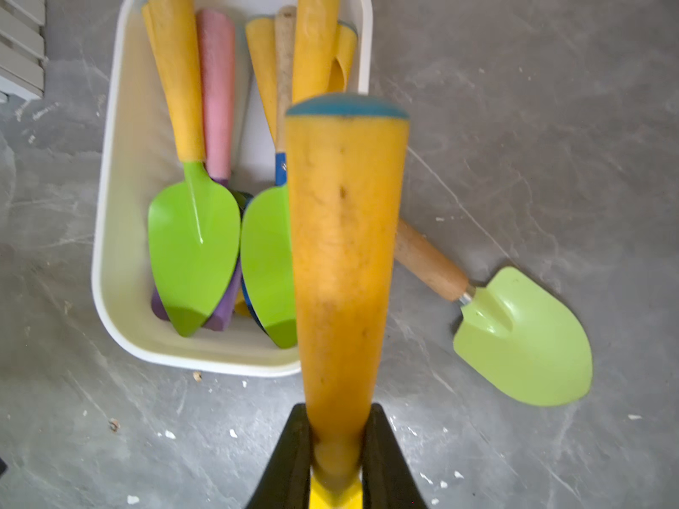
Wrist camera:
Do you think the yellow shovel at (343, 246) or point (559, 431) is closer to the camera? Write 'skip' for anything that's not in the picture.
yellow shovel at (343, 246)
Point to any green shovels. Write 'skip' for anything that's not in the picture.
(194, 246)
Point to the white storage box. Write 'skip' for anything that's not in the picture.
(110, 264)
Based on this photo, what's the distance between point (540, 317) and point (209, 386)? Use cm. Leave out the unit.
26.3
